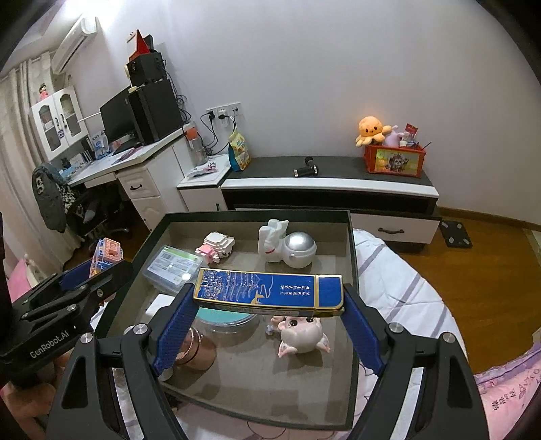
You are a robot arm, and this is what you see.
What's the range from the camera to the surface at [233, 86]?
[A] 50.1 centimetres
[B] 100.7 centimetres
B
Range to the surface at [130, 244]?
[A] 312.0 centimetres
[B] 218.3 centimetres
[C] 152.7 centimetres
C
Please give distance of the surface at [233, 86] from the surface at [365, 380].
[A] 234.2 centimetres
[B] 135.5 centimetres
B
